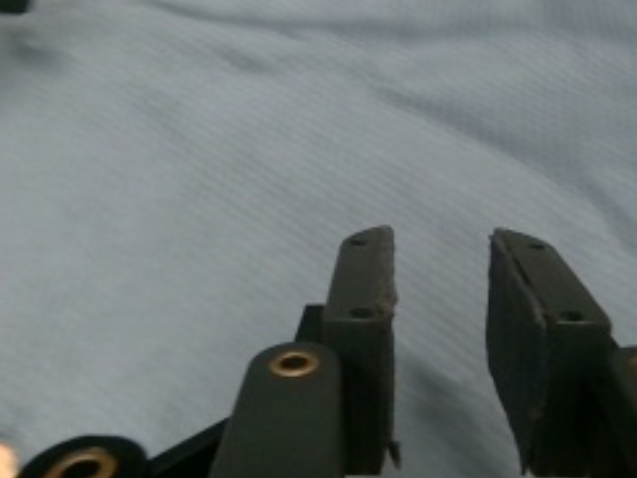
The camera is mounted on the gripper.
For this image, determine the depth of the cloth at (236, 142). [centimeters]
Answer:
17.1
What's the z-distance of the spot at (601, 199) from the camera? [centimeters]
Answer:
14.4
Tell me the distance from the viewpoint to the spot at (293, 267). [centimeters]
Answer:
14.5
